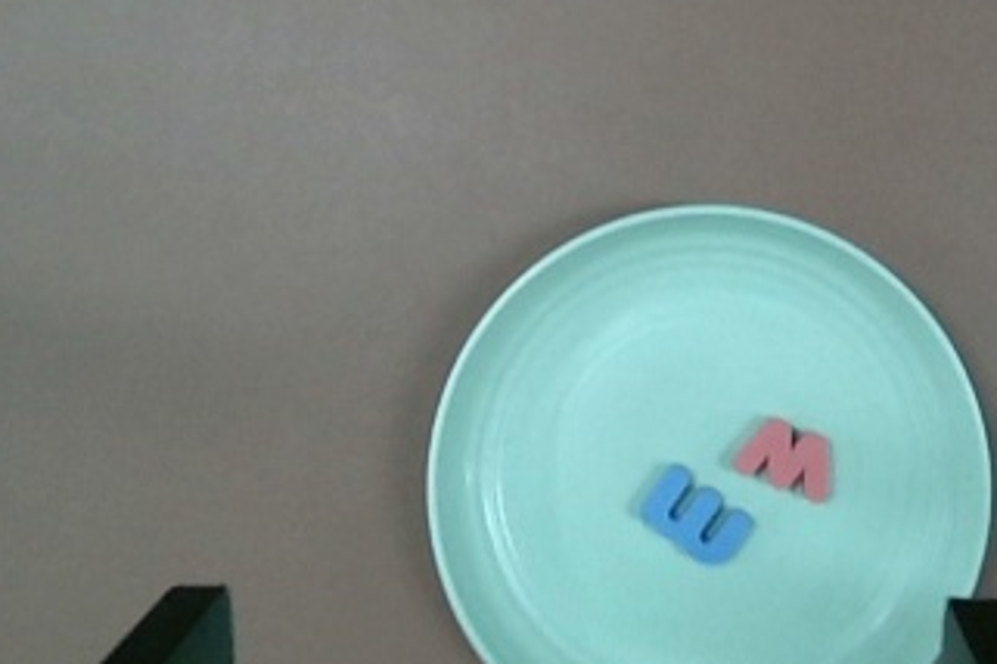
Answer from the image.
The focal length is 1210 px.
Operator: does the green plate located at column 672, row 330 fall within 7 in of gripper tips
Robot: no
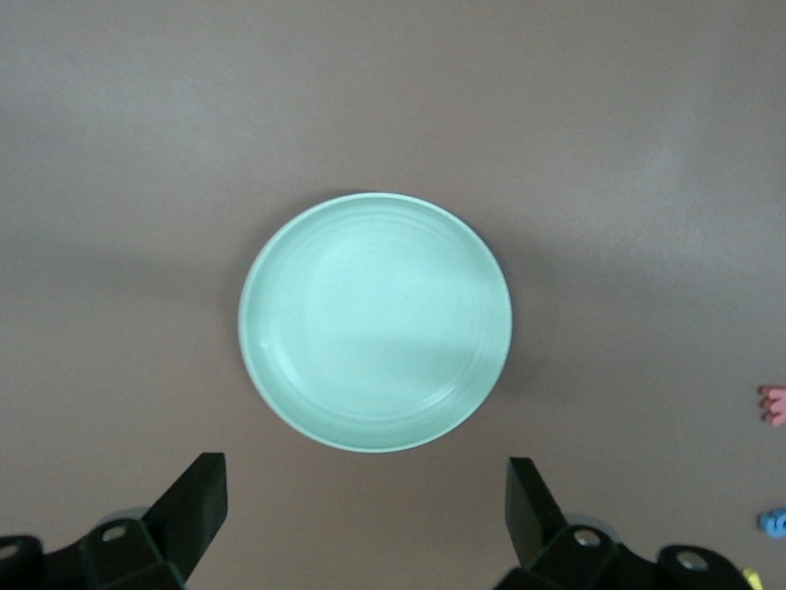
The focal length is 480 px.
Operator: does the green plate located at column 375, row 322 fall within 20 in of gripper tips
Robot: yes
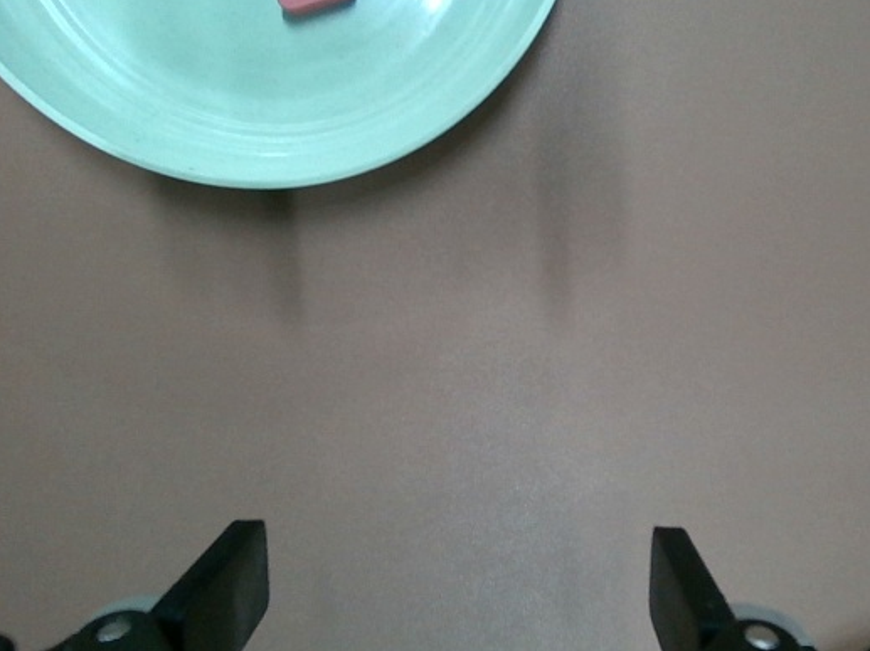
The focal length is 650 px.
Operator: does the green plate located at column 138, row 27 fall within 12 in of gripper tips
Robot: yes
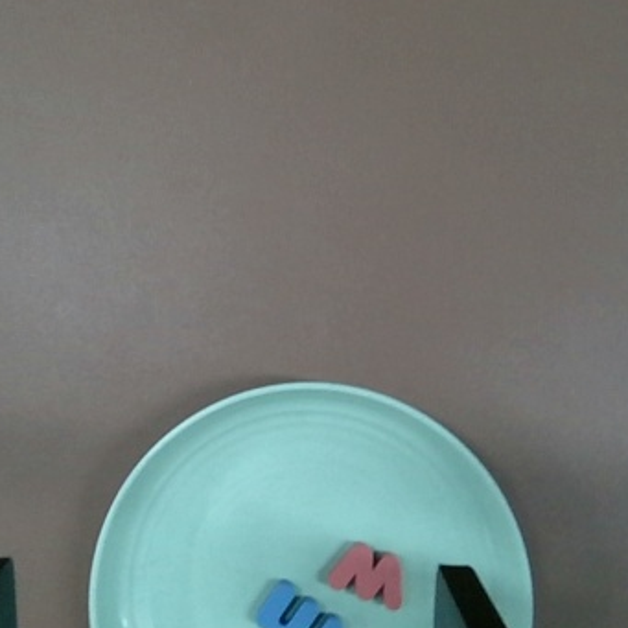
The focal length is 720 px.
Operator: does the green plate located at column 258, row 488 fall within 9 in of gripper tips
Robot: yes
